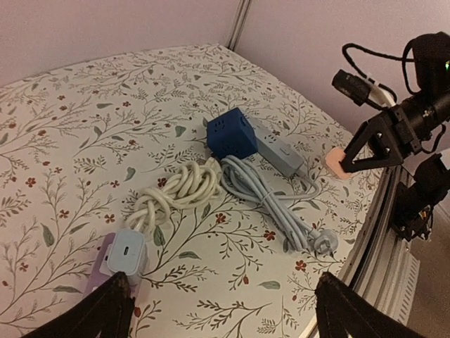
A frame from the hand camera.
<question>Which way, and how far, should the hand shift sideways to be centered on the purple strip at (98, 264) in cm?</question>
<answer>12.5 to the left</answer>
<question>What's the depth of the purple strip at (98, 264) in this frame in cm?</question>
<answer>20.5</answer>
